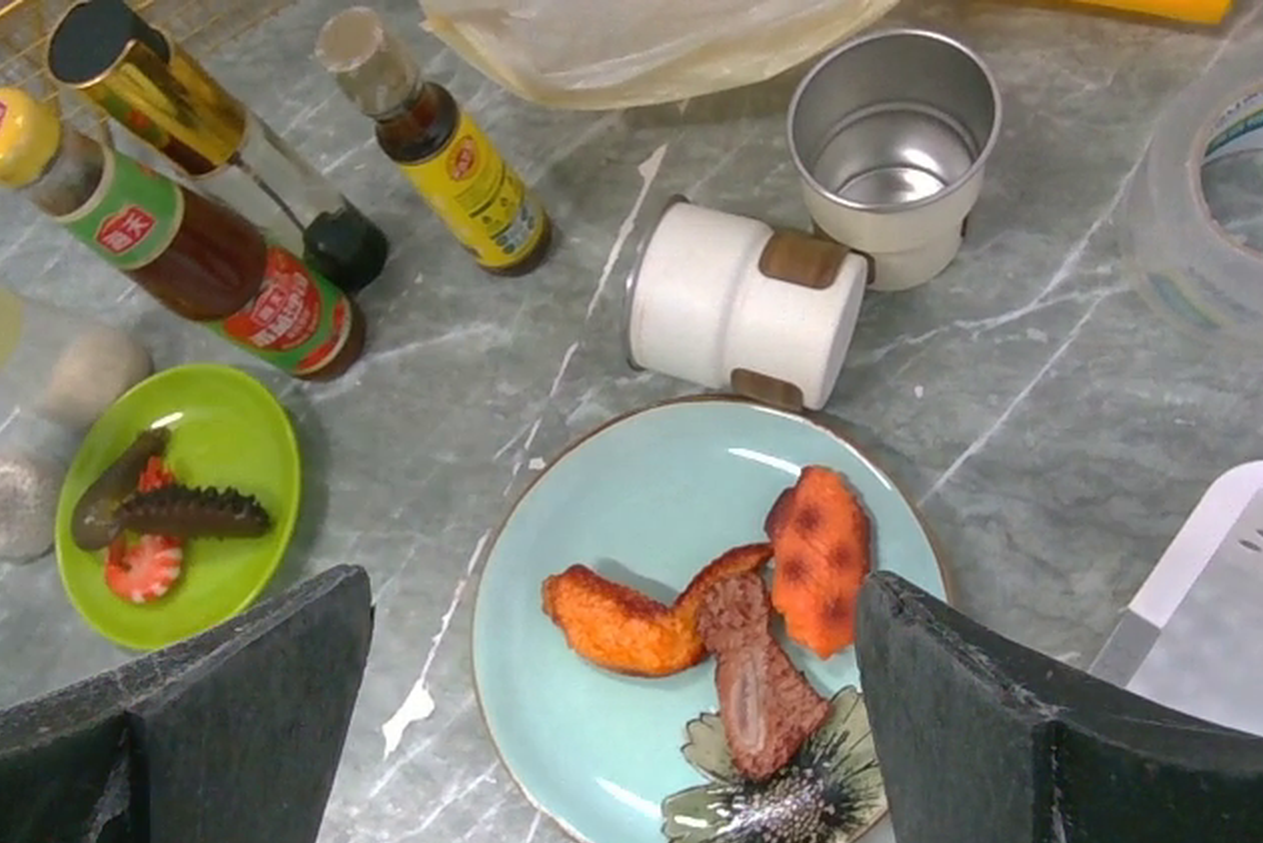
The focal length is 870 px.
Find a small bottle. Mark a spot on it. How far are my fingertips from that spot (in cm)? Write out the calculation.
Where the fingertips would meet: pixel (610, 586), depth ≈ 14.9 cm
Small bottle: pixel (431, 139), depth ≈ 34.8 cm
Ahead = object depth − fingertip depth = 34.8 − 14.9 = 19.9 cm
Right of the fingertips ≈ -8.0 cm
Down from the fingertips ≈ -15.4 cm
Total distance = √(ahead² + right² + down²) = √(19.9² + (-8.0)² + (-15.4)²) = 26.4 cm
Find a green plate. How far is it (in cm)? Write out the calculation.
Position in the image: (219, 411)
Edges: (112, 641), (246, 374)
Span in the image = √((246 − 112)² + (641 − 374)²) = 299 px
Real span ≈ 15.2 cm
Distance from the camera = focal length × real span / span in the image = 870 × 15.2 / 299 = 44.2 cm
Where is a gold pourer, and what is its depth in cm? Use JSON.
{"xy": [113, 59], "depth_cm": 31.1}
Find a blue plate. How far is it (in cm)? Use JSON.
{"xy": [655, 495], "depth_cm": 38.7}
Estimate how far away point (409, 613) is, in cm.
41.7
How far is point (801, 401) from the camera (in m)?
0.352
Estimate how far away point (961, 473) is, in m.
0.366
